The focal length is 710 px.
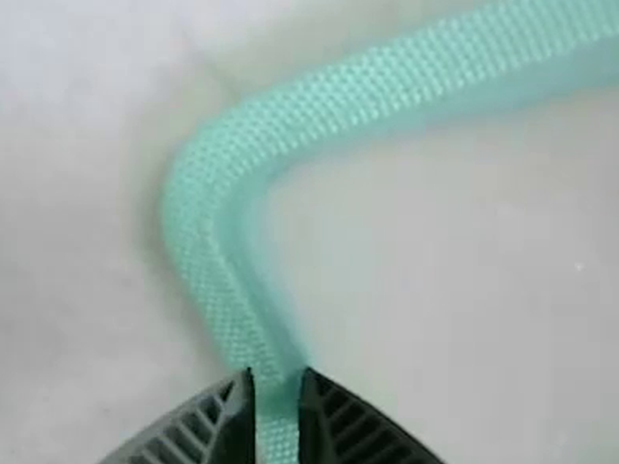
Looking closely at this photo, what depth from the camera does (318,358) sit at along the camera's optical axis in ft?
0.47

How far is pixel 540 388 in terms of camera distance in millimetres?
147

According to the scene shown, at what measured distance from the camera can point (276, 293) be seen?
137mm

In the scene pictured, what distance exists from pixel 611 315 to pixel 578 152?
1.33 inches

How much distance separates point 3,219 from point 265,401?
62 mm

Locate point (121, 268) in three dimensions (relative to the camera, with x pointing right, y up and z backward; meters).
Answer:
(-0.037, -0.007, -0.141)

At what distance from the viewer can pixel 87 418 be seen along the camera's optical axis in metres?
0.15

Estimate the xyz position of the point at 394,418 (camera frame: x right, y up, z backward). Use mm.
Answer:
(18, -39, -149)

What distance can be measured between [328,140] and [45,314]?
6.8 cm

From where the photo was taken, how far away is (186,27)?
0.417 feet

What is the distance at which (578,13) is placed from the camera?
0.12 meters

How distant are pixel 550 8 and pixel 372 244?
0.168 ft

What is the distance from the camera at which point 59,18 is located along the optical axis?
0.415 feet

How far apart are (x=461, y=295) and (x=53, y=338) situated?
0.273ft

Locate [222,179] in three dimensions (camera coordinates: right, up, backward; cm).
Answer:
(-1.6, 0.9, -13.0)

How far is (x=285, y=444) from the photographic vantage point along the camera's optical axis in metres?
0.14

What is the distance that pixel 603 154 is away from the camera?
133 millimetres

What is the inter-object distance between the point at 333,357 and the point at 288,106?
0.170 feet
